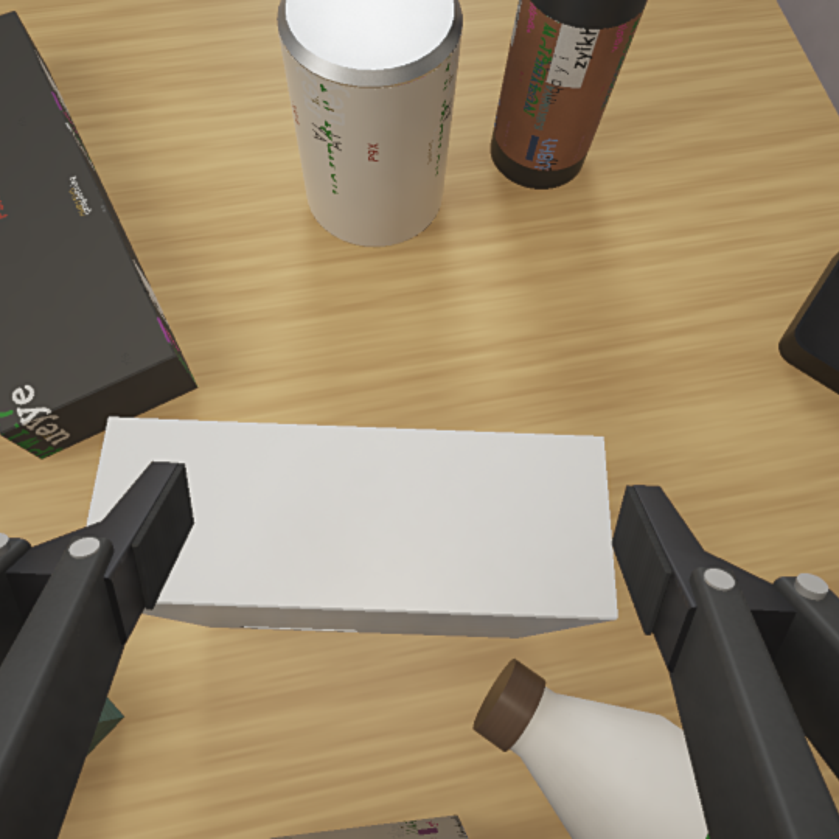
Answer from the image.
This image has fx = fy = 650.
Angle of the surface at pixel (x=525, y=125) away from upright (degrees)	0
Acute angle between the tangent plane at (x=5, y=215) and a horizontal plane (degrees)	0
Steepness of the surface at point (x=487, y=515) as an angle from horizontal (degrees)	0
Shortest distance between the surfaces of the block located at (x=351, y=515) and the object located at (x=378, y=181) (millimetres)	145
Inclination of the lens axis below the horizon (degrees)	69
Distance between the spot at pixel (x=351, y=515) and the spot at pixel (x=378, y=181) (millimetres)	184
